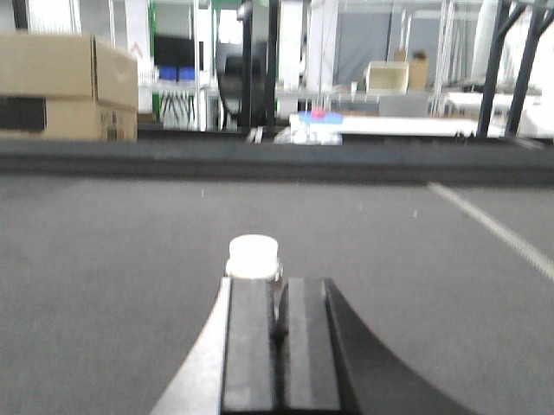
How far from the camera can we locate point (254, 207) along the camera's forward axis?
2.421 feet

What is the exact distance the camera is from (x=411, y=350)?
381 mm

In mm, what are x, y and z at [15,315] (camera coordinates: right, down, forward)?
(-257, 120, 426)

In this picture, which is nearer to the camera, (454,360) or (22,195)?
(454,360)

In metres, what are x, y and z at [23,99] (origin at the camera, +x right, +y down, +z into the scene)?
(-0.539, -0.201, 0.924)

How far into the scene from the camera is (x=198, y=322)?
416 millimetres

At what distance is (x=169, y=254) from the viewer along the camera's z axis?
21.93 inches

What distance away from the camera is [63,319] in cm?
41.9

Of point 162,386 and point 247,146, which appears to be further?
point 247,146

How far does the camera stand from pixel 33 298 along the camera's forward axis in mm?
454

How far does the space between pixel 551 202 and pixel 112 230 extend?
77.0cm

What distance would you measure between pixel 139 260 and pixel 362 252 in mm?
288

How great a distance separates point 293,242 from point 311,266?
76mm

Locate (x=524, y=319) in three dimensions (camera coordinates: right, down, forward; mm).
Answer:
(248, 126, 433)

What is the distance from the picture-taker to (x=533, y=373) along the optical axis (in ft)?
1.174

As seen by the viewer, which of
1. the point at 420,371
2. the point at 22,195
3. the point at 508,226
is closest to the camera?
the point at 420,371

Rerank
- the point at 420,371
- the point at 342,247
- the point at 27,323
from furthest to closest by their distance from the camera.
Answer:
the point at 342,247 > the point at 27,323 > the point at 420,371

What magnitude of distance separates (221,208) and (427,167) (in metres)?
0.488

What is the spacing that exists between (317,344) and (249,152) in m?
0.879

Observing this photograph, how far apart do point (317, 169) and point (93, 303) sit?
603 mm

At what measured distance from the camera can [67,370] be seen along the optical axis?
353mm

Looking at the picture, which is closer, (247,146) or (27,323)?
(27,323)

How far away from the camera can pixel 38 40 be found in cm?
87.4
